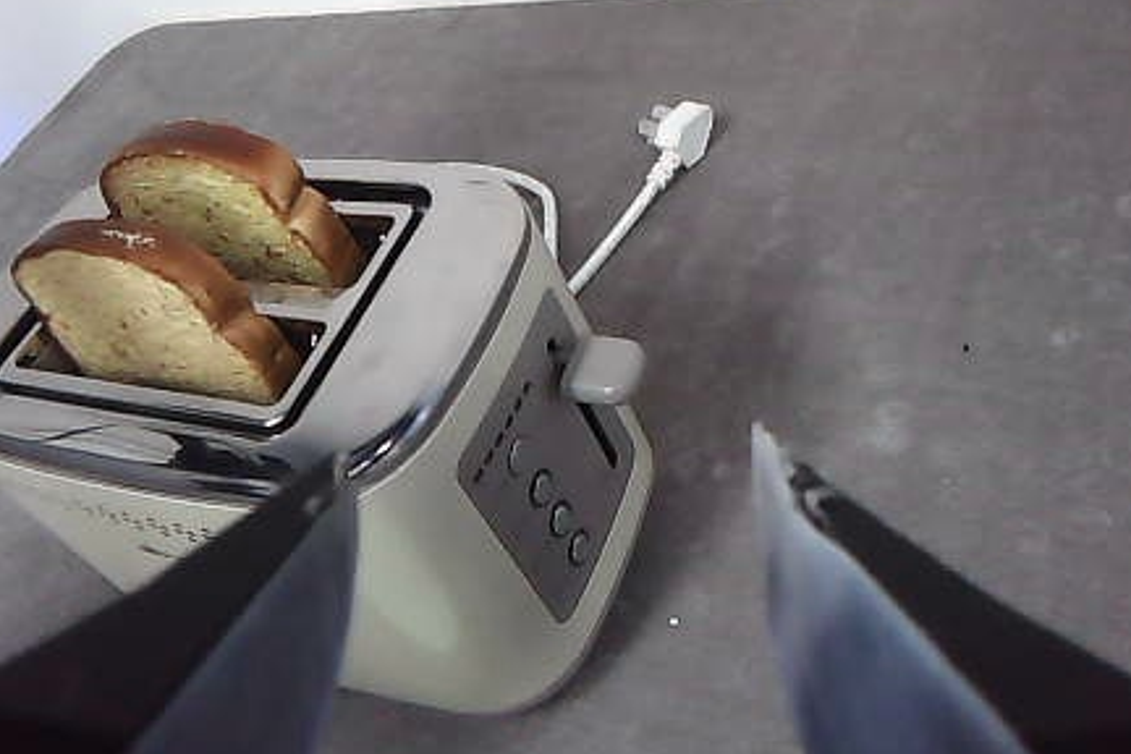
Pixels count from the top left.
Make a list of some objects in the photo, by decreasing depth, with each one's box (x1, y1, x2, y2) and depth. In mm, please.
bread slice: [99, 120, 364, 288], 450 mm
bread slice: [13, 220, 301, 403], 429 mm

